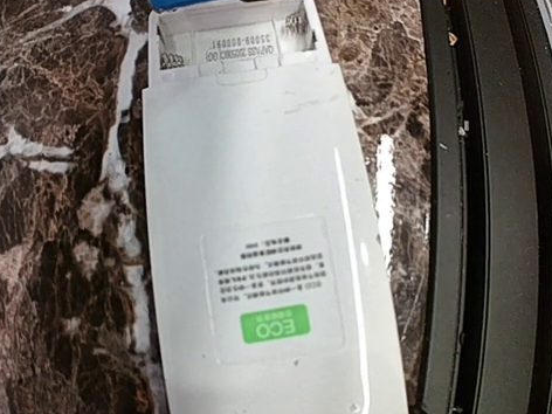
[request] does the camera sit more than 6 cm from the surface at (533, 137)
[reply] Yep.
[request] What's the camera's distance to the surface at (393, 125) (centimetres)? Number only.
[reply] 11.8
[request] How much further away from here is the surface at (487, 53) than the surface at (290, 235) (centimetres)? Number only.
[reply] 3.8
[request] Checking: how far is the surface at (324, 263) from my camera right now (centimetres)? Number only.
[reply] 8.8
